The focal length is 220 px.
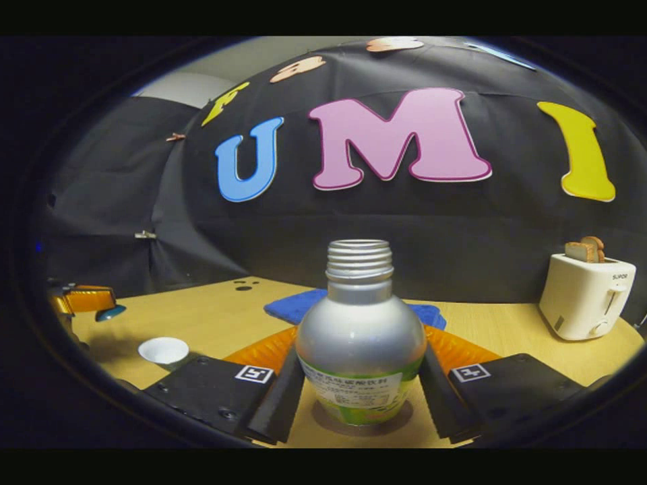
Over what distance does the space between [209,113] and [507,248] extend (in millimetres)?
1133

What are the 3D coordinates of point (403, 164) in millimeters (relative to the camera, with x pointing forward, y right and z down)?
(380, 153, -179)

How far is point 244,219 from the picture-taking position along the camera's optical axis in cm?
62.9

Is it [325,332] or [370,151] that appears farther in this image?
[370,151]

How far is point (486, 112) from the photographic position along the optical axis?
0.251 metres

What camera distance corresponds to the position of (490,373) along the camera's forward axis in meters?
0.049

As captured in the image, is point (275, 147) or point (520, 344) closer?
point (520, 344)

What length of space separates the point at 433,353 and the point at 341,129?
49.8 cm

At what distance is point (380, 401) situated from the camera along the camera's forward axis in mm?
80

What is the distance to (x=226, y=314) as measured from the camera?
459 mm

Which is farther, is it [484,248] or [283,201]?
[283,201]

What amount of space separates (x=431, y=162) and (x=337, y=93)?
0.323m

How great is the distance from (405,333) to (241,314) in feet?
1.532

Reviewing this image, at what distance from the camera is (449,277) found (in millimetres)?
391

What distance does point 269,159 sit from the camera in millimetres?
516

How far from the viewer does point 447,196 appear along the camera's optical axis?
350mm

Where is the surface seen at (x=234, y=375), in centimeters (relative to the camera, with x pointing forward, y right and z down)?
(6.6, -3.9, 6.0)
